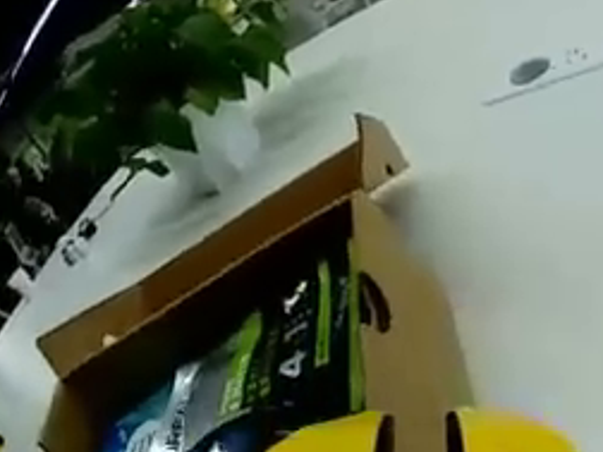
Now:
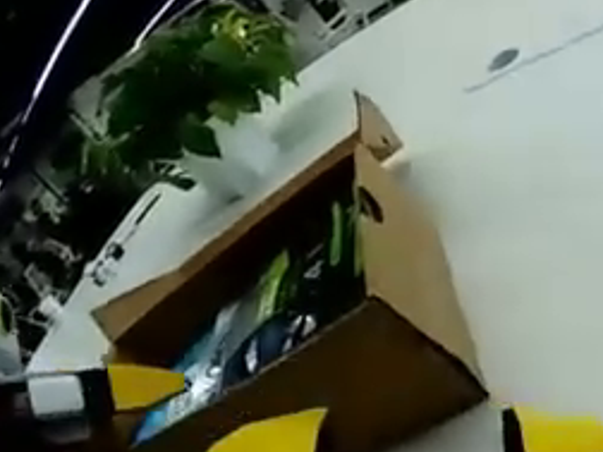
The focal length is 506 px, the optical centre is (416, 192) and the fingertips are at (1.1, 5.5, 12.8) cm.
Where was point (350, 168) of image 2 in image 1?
[346, 221]
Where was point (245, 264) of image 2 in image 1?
[209, 316]
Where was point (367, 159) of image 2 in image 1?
[367, 208]
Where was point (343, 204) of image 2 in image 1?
[333, 267]
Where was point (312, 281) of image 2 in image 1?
[290, 380]
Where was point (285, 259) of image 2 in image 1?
[258, 325]
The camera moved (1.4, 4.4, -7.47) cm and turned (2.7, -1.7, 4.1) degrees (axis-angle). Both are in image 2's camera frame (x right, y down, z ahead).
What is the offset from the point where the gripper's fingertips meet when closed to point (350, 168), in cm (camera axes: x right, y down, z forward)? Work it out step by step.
Match in image 1: (346, 221)
Lens distortion: small
With the camera's turn undone = (346, 221) rotated by (-2.7, 1.7, -4.1) degrees = (364, 249)
Disparity in y = 249 − 168 = 81 px
Pixels from centre = 249 − 192 = 57 px
Depth = (focal length × move down − pixels from centre × move ahead) ÷ disparity = (506 × 4.4 − 57 × (-7.47)) ÷ 81 = (2226.4 − (-425.79)) ÷ 81 = 2652.19 ÷ 81 = 32.7 cm
Right of the camera = (x − centre x) × depth ÷ focal length = (350 − 416) × 32.7 ÷ 506 = -4.3 cm
Down from the camera = (y − centre y) × depth ÷ focal length = (168 − 192) × 32.7 ÷ 506 = -1.6 cm
Offset = (right, down, depth) − fingertips = (-4.3, -1.6, 32.7) − (1.1, 5.5, 12.8) = (-5.4, -7.1, 19.9) cm
Between the fingers? no
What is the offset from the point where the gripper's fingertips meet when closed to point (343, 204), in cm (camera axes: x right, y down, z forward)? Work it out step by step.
Match in image 1: (333, 267)
Lens distortion: small
With the camera's turn undone = (333, 267) rotated by (-2.7, 1.7, -4.1) degrees = (354, 296)
Disparity in y = 296 − 204 = 92 px
Pixels from centre = 296 − 192 = 104 px
Depth = (focal length × move down − pixels from centre × move ahead) ÷ disparity = (506 × 4.4 − 104 × (-7.47)) ÷ 92 = (2226.4 − (-776.88)) ÷ 92 = 3003.28 ÷ 92 = 32.6 cm
Right of the camera = (x − centre x) × depth ÷ focal length = (343 − 416) × 32.6 ÷ 506 = -4.7 cm
Down from the camera = (y − centre y) × depth ÷ focal length = (204 − 192) × 32.6 ÷ 506 = 0.8 cm
Offset = (right, down, depth) − fingertips = (-4.7, 0.8, 32.6) − (1.1, 5.5, 12.8) = (-5.8, -4.7, 19.8) cm
Between the fingers? no
